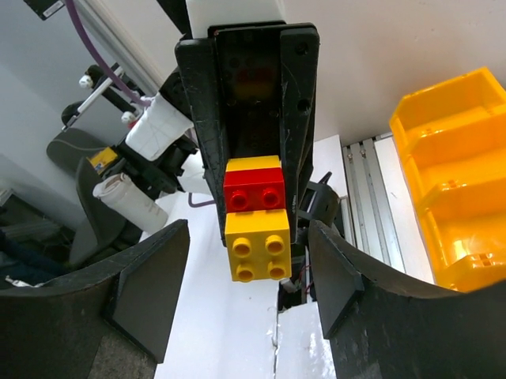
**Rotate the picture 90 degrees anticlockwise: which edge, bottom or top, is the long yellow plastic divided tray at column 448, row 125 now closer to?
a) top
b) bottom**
a

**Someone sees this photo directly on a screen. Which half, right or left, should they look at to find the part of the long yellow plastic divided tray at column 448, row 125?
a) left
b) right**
b

